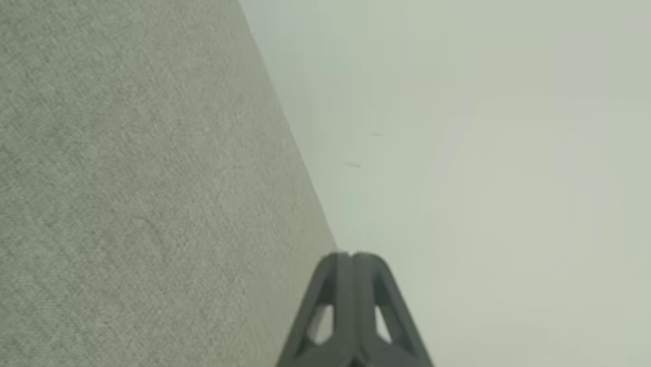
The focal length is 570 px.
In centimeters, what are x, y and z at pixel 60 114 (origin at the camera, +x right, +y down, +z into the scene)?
(-9.5, -2.5, 20.5)

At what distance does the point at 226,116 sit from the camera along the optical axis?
362mm

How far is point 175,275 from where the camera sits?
24.8cm

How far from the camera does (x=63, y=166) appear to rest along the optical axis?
7.81 inches

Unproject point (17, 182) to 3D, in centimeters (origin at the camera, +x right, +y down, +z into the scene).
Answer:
(-9.8, 0.0, 17.9)

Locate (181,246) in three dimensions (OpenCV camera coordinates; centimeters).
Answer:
(-6.7, 2.9, 25.8)

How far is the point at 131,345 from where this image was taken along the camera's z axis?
0.208 meters

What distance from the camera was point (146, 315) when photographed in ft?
0.722

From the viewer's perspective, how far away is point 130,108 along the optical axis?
250mm

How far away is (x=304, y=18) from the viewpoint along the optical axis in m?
0.501

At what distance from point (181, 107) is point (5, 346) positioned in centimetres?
16.8

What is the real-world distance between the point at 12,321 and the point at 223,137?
199 mm

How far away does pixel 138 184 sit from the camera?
0.240m

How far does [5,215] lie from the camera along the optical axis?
170 mm

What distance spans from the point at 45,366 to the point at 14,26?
0.115 meters
